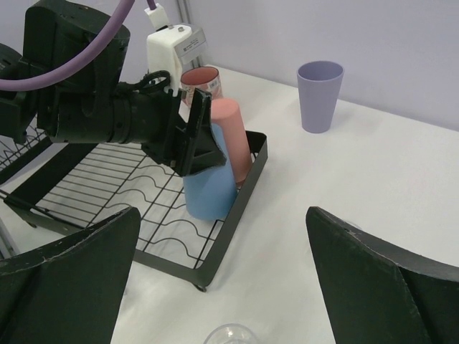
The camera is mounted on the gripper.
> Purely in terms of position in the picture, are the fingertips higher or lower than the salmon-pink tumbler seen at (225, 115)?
lower
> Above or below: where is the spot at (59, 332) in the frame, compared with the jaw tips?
below
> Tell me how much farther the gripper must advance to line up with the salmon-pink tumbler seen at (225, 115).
about 25.9 cm
